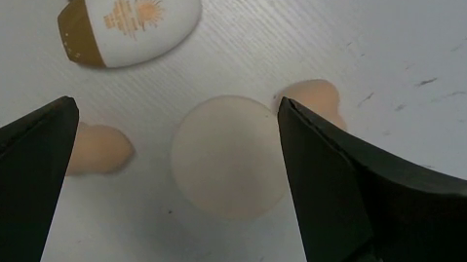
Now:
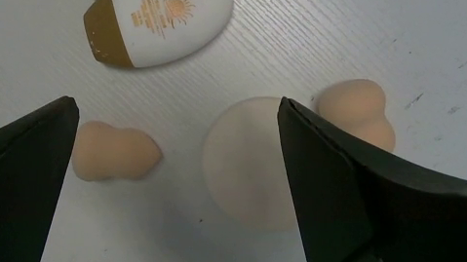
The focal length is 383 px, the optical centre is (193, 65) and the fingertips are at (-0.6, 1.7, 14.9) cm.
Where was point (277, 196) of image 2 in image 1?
[244, 188]
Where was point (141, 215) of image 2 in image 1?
[113, 208]
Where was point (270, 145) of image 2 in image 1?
[237, 140]
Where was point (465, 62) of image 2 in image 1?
[412, 64]
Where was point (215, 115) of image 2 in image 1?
[185, 112]
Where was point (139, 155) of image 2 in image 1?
[111, 150]
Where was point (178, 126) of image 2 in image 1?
[149, 122]
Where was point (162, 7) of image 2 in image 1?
[133, 10]
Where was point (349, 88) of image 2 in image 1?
[307, 87]
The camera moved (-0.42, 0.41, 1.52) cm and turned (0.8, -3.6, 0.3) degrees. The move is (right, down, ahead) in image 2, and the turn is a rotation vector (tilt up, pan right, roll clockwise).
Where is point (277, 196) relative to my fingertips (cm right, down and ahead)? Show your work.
Same point in image 1: (244, 188)
Lens distortion: small
With the camera's turn undone = (244, 188) rotated by (-0.8, 3.6, -0.3) degrees = (270, 195)
Shift in x = 270 − 277 = -7 px, too small to triangulate
Depth by eye ≈ 25.9 cm
Right of the camera = (x − centre x) × depth / focal length = (277 − 193) × 25.9 / 383 = 5.7 cm
Down from the camera = (y − centre y) × depth / focal length = (196 − 65) × 25.9 / 383 = 8.9 cm
Offset = (right, down, depth) − fingertips = (5.7, 8.9, 25.9) − (-0.6, 1.7, 14.9) = (6.3, 7.2, 11.0) cm
Between the fingers? no
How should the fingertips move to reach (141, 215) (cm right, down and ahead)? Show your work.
Same point in image 1: (113, 208)
Lens distortion: small
With the camera's turn undone = (113, 208) rotated by (-0.8, 3.6, -0.3) degrees = (138, 213)
Shift in x = 138 − 141 = -3 px, too small to triangulate
Depth by eye ≈ 27.1 cm
Right of the camera = (x − centre x) × depth / focal length = (141 − 193) × 27.1 / 383 = -3.7 cm
Down from the camera = (y − centre y) × depth / focal length = (215 − 65) × 27.1 / 383 = 10.6 cm
Offset = (right, down, depth) − fingertips = (-3.7, 10.6, 27.1) − (-0.6, 1.7, 14.9) = (-3.1, 8.9, 12.2) cm
Between the fingers? no
